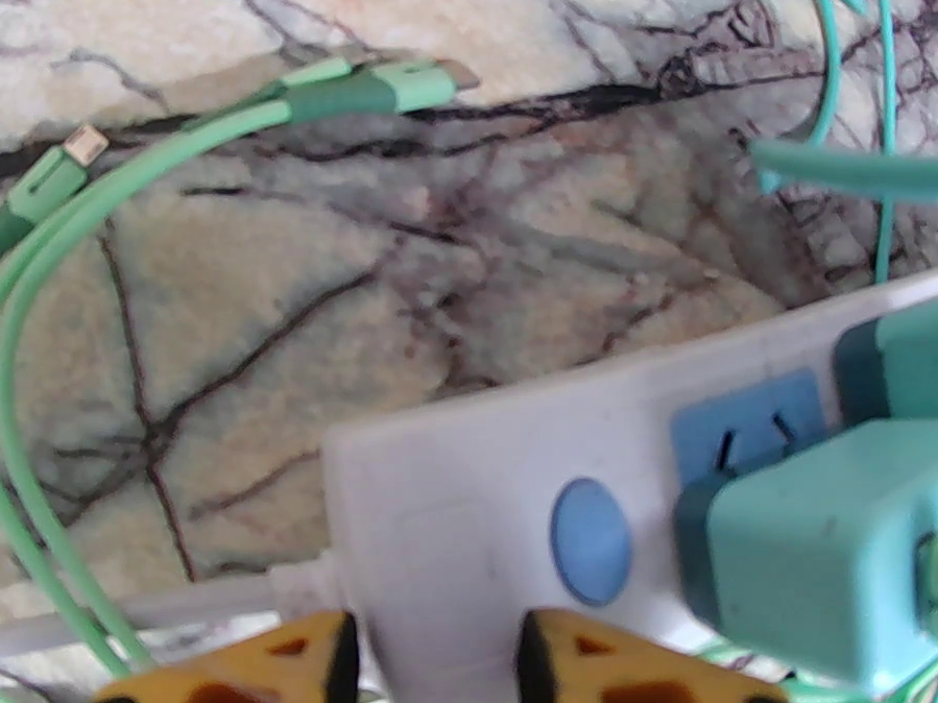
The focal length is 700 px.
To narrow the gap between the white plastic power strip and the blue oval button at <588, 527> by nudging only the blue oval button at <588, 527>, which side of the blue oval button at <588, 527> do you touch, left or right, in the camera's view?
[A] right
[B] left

[A] right

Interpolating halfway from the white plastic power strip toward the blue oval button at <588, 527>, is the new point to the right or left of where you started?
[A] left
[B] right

[B] right

